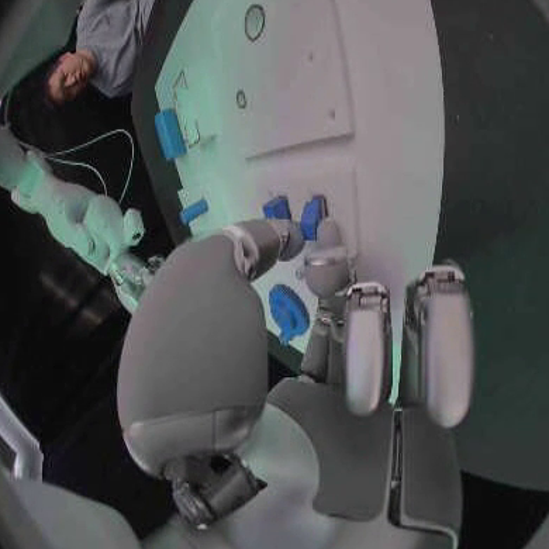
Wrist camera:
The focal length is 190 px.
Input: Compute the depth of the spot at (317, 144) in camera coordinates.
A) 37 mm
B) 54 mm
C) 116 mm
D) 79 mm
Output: C)
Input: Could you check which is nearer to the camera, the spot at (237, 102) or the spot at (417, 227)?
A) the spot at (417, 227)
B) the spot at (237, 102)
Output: A)
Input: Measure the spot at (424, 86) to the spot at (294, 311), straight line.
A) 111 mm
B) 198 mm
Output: B)
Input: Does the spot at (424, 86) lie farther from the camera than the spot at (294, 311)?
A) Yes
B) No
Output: B)
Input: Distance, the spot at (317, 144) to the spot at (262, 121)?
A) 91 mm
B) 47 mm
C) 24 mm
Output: B)
